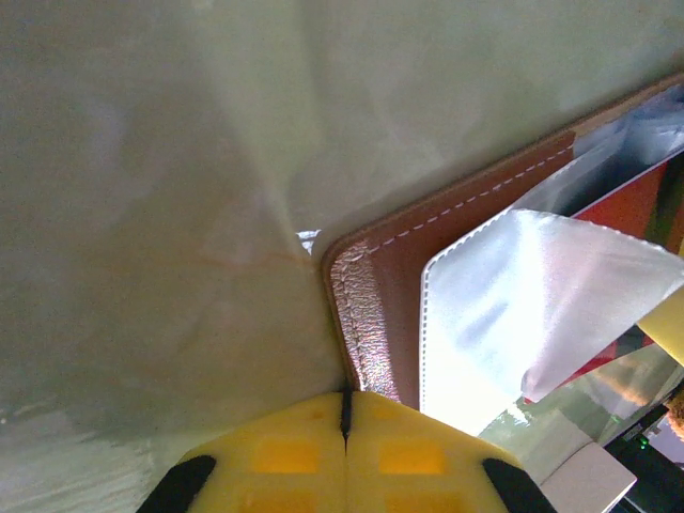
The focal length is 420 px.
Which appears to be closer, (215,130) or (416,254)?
(215,130)

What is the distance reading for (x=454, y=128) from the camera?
0.068 m

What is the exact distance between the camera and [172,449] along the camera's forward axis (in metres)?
0.071

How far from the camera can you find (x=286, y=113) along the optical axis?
0.168 feet

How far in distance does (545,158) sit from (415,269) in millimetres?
36

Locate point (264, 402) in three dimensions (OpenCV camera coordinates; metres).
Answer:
(-0.014, 0.027, 0.078)

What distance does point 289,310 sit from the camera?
6.9cm

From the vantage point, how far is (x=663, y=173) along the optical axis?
0.114 m

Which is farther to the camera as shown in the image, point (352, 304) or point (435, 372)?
point (435, 372)

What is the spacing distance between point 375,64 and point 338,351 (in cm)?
5.2

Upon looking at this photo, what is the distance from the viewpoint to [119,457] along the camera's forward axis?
0.214 ft

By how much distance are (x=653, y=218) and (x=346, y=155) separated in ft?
0.382

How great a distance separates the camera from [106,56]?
1.51 inches

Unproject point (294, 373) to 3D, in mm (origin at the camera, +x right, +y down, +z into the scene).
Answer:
(-9, 22, 79)

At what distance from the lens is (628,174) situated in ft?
0.349

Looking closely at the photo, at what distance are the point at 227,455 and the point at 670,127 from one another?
0.126 meters

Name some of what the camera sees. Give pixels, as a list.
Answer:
- clear sleeve (513, 299)

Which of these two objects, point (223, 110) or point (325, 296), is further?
point (325, 296)
